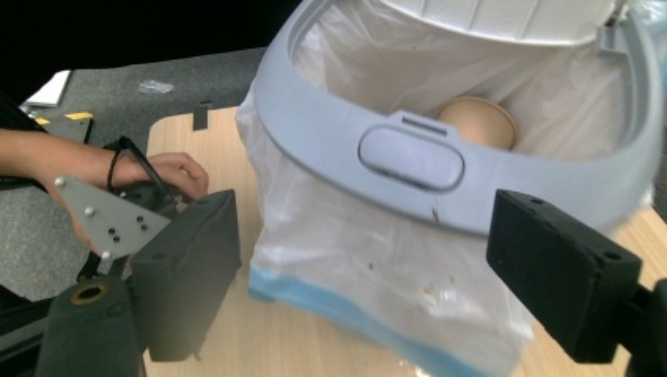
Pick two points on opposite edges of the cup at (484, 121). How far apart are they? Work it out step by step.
Actual size ≈ 6.4 cm
Edges: (442, 111), (517, 130)
Apparent size = sqrt((517 - 442)^2 + (130 - 111)^2) = 77 px
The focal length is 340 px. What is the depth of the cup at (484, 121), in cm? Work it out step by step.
Distance from the camera = focal length * actual size / apparent size = 340 * 6.4 / 77 = 28.3 cm
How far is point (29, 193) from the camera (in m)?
1.216
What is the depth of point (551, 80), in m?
0.236
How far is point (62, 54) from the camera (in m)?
1.250
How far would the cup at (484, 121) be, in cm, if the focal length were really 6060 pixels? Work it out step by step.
Distance from the camera = focal length * actual size / apparent size = 6060 * 6.4 / 77 = 503.7 cm
